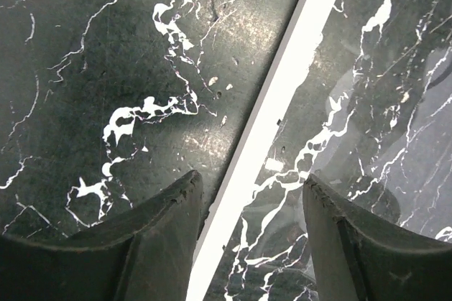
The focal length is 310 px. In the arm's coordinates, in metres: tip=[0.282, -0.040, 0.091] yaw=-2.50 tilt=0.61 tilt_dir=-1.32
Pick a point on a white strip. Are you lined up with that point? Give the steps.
White strip: at (292, 60)
Spot straight below the gripper: (225, 132)
Offset right in the picture ≈ 0.047 m
Offset up in the picture ≈ 0.049 m
Picture right, in the arm's axes = (cos(yaw), sin(yaw)) = (cos(-2.50), sin(-2.50)) = (-0.801, -0.598)
Picture up, in the arm's axes = (-sin(yaw), cos(yaw)) = (0.598, -0.801)
Move = offset right · picture right + offset up · picture up = 0.047 · (-0.801, -0.598) + 0.049 · (0.598, -0.801) = (-0.008, -0.067) m
New position = tip + move = (0.282, -0.040) + (-0.008, -0.067) = (0.274, -0.107) m
Length of the move = √((-0.008)² + (-0.067)²) = 0.067 m
Lined up (within 0.02 m)? 0.067 ≥ 0.02, so no
